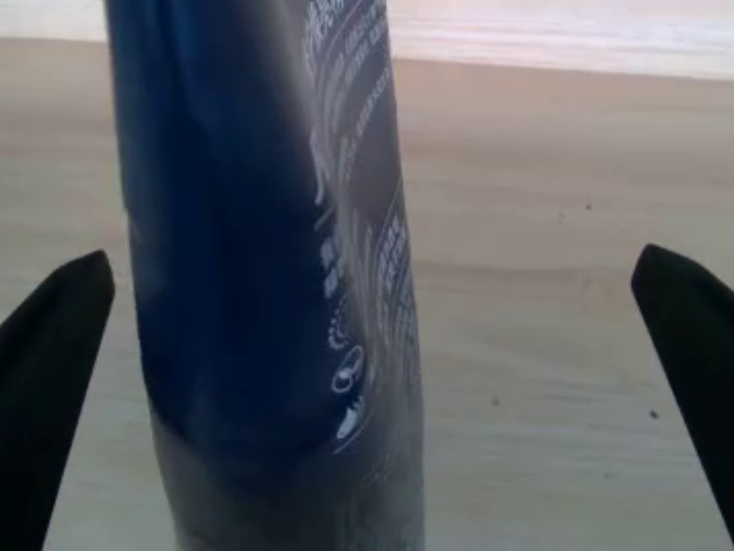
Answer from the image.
Which is closer to where the photo was taken from, the spot at pixel (665, 190) or the spot at pixel (702, 9)? Tell me briefly.
Answer:
The spot at pixel (665, 190) is closer.
Give the depth of the spot at pixel (60, 393) relative to the camera. (in inches) No need to be exact. Tell me briefly.
Answer:
4 in or so.
What's the depth to the spot at pixel (457, 288) (inches)? No need to be exact. Tell me briefly.
Answer:
Approximately 11 in.
How far into the scene is the spot at pixel (482, 336), counting from the camera (inches)? No need to be exact. Tell me briefly.
Answer:
It's 11 in away.
what is distance of the spot at pixel (519, 50) to the camera
(in inches) No need to be exact. Tell me briefly.
Answer:
Estimated at 18 in.
Is the gap between the camera and the spot at pixel (512, 186) smaller than 20 in?
Answer:
Yes.
